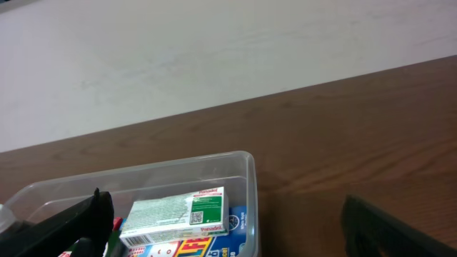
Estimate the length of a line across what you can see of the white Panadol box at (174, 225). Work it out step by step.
True size ~ 4.9 cm
Endpoints: (171, 196), (176, 241)
Apparent size = sqrt((176 - 171)**2 + (241 - 196)**2) = 45 px
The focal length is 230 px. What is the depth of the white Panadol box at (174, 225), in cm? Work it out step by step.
Distance from the camera = focal length * true size / apparent size = 230 * 4.9 / 45 = 25.0 cm
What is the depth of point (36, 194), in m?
0.30
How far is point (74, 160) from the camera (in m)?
0.56
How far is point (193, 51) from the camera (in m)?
0.56
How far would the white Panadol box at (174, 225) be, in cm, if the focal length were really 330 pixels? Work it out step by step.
Distance from the camera = focal length * true size / apparent size = 330 * 4.9 / 45 = 35.9 cm
